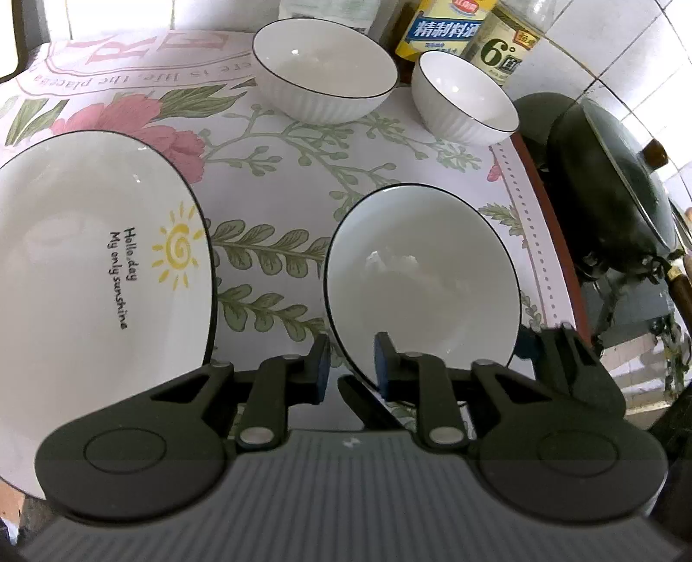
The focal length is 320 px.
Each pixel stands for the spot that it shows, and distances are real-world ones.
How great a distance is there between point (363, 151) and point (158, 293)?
0.195 m

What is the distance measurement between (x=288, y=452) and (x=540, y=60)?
1.730ft

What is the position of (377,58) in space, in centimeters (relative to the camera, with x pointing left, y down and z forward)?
(-2.5, -18.2, 24.0)

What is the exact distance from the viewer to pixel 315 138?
24.9cm

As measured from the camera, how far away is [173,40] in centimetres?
25.1

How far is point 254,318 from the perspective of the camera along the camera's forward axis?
0.182 meters

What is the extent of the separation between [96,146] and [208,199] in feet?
0.288

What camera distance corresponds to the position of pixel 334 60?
24.7 centimetres

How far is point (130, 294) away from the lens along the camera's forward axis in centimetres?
13.9

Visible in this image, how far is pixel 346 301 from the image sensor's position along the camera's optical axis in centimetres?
16.5

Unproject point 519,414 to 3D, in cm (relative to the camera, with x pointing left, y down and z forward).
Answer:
(-4.0, 3.4, 6.2)

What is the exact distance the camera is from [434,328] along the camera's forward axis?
17.9cm

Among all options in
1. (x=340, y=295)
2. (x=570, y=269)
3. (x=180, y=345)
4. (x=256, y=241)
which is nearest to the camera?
(x=180, y=345)

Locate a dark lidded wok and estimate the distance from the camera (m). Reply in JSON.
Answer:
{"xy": [613, 181], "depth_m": 0.261}

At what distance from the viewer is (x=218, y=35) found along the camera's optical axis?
274 millimetres

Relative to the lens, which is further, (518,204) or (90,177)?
(518,204)

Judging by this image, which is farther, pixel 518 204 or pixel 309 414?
pixel 518 204

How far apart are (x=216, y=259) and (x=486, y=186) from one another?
261 mm
